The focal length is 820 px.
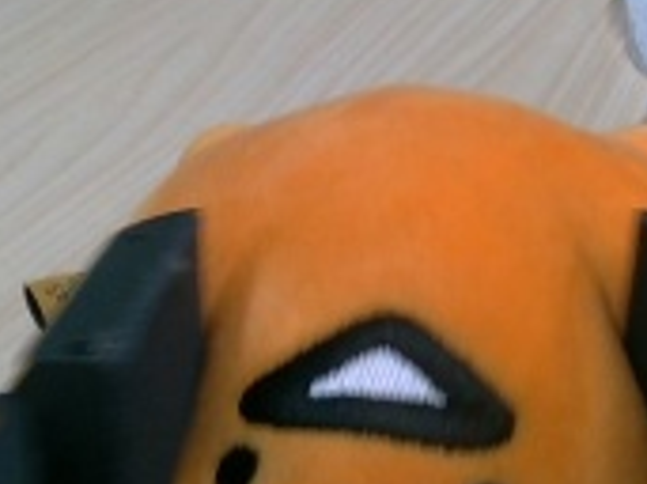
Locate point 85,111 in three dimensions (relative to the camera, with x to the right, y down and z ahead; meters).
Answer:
(-0.090, -0.049, 0.309)

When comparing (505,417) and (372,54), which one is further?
(372,54)

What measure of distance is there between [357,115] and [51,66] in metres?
0.261

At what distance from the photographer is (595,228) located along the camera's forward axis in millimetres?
98

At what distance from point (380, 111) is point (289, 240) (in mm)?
26

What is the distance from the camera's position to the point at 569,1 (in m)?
0.352

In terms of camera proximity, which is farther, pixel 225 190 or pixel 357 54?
pixel 357 54

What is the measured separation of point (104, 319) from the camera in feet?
0.238

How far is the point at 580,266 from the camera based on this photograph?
3.71 inches

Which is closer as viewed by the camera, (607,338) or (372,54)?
(607,338)

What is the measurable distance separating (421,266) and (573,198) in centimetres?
2.5

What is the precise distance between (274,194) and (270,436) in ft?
0.094

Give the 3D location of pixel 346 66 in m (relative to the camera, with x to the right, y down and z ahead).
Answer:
(0.009, -0.070, 0.323)

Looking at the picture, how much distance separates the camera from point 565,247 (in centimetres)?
9.4

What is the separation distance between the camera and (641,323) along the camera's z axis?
3.64 inches

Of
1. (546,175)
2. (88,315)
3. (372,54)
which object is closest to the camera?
(88,315)

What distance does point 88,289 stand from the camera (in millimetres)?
79

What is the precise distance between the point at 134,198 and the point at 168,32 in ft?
0.364

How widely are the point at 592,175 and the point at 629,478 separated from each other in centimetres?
3.9

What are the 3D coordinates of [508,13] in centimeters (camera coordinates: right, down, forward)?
(8.0, -9.9, 34.8)

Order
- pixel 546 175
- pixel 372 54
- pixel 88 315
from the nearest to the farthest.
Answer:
pixel 88 315
pixel 546 175
pixel 372 54

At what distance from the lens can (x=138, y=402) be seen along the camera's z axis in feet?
0.234

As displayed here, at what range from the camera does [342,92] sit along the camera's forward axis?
30.8 centimetres
